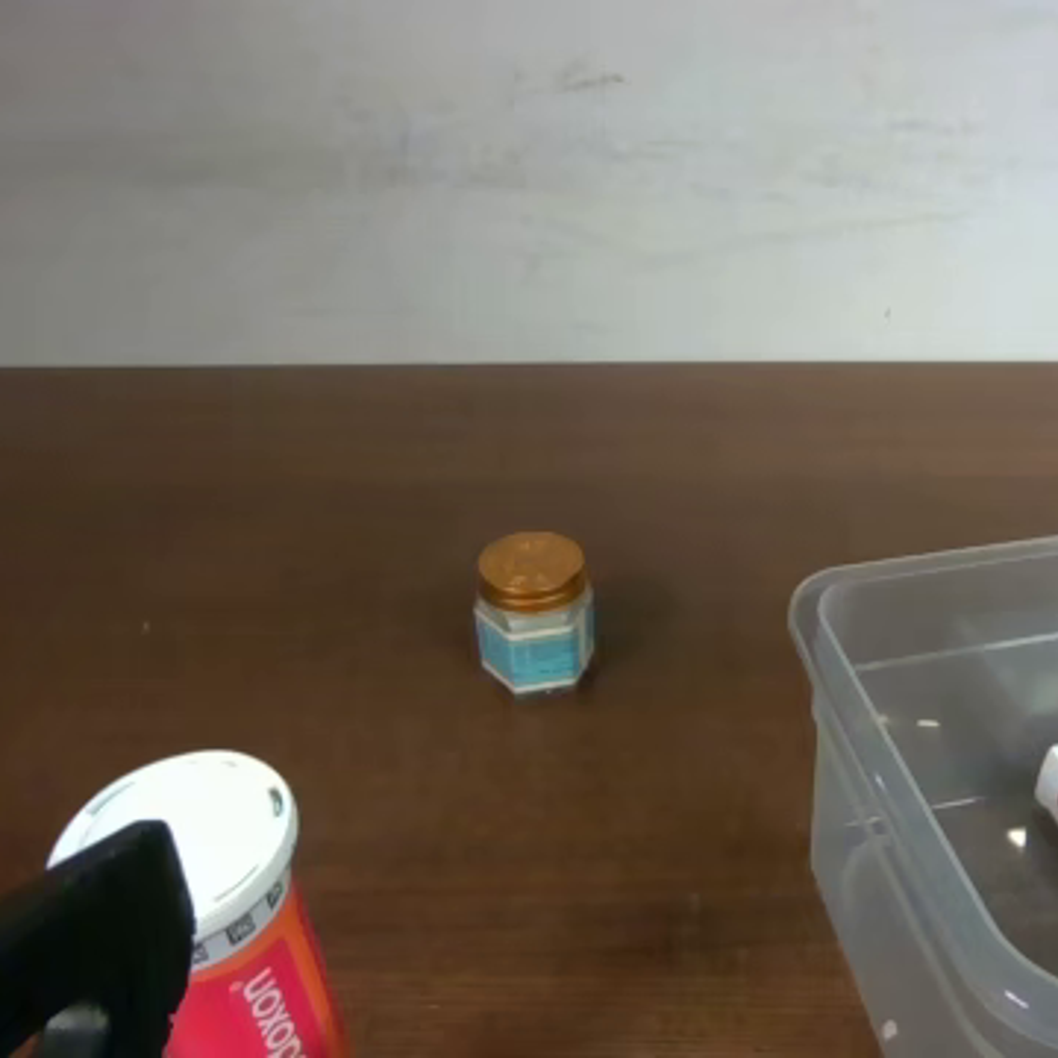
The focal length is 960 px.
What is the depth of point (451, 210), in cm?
56.9
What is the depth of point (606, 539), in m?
0.448
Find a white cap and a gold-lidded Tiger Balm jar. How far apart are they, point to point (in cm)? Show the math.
White cap: pixel (216, 792), depth ≈ 16.3 cm
Gold-lidded Tiger Balm jar: pixel (533, 615), depth ≈ 34.0 cm
Offset in the image plane ≈ 3.5 cm
Depth offset = 34.0 - 16.3 = 17.7 cm
Distance = sqrt(offset in the image plane^2 + depth offset^2) = sqrt(3.5^2 + 17.7^2) = 18.0 cm
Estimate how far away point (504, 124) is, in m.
0.543
